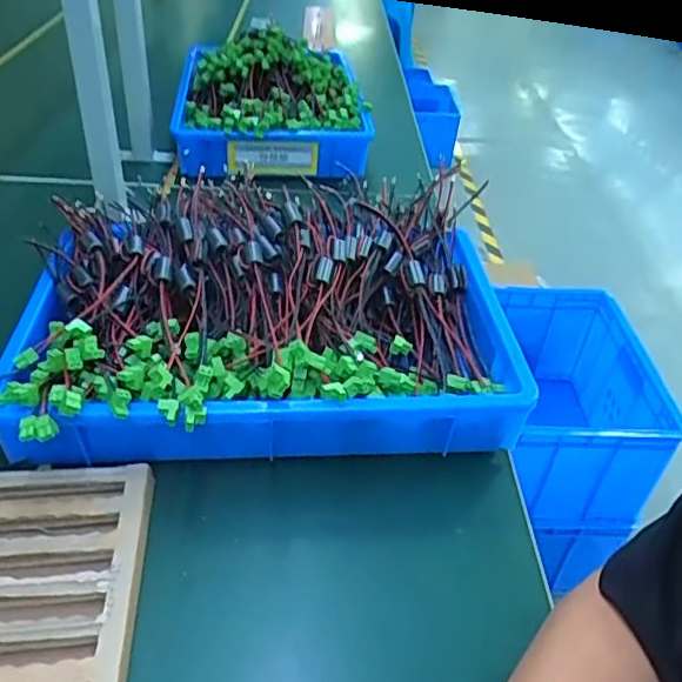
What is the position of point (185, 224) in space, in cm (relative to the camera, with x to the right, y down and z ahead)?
(-14.5, -10.9, 63.2)

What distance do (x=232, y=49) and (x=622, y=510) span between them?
918 mm

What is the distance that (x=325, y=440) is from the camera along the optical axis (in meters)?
0.551

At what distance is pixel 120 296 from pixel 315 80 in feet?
1.472

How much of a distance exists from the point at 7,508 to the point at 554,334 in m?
1.048

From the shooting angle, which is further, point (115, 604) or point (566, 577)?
point (566, 577)

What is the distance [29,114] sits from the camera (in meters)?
1.035

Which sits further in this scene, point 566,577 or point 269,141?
point 566,577

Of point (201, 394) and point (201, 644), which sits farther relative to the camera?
point (201, 394)

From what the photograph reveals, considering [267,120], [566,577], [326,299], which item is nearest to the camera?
[326,299]

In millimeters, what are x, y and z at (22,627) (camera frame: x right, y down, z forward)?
(-201, 181, 429)

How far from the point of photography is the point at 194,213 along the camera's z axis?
65.5cm

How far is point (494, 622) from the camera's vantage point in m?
0.475

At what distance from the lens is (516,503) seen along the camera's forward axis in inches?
21.90

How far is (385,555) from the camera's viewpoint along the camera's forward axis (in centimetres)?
51.2

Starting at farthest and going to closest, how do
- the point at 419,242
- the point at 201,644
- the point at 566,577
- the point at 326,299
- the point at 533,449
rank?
the point at 566,577 → the point at 533,449 → the point at 419,242 → the point at 326,299 → the point at 201,644

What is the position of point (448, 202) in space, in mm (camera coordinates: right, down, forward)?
(111, -143, 702)

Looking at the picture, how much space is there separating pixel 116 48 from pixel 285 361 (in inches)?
20.60

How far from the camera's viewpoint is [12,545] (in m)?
0.469

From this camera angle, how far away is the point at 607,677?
0.372 m

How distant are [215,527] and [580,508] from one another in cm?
77.3

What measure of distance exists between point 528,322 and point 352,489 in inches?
31.74

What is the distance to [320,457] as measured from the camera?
569 mm
